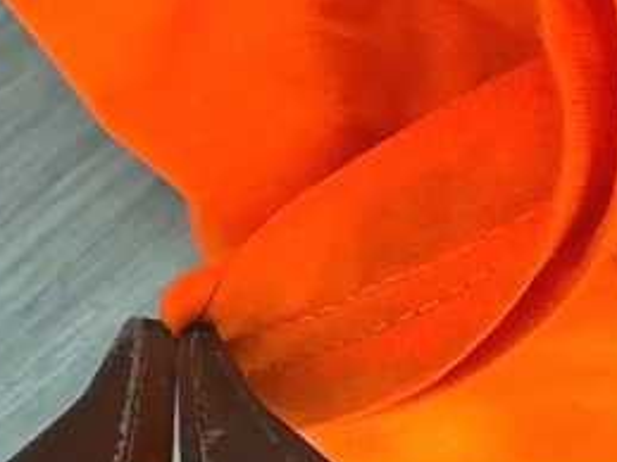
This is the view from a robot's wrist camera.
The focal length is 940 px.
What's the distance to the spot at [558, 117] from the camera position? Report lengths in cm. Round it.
13 cm
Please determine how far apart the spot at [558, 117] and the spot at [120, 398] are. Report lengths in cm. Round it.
7 cm
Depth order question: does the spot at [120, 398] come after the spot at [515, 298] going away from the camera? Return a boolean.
false
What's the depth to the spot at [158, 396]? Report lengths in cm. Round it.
11 cm
